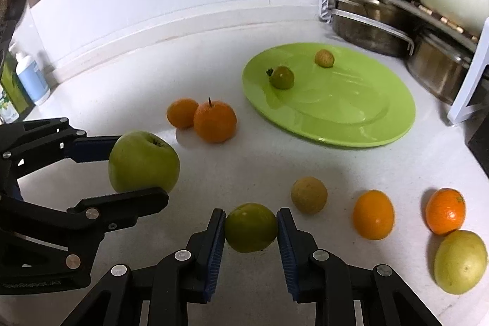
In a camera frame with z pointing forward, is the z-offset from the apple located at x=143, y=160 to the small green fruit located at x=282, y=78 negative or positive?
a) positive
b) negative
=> a)
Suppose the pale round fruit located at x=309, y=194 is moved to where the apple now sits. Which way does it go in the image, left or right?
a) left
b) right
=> a)
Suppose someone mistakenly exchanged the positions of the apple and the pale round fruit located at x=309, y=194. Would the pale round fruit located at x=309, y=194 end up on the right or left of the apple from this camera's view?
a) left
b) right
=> a)
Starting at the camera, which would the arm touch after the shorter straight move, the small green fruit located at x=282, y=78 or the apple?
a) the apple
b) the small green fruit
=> a)
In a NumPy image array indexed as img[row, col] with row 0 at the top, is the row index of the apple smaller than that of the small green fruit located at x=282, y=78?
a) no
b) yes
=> a)
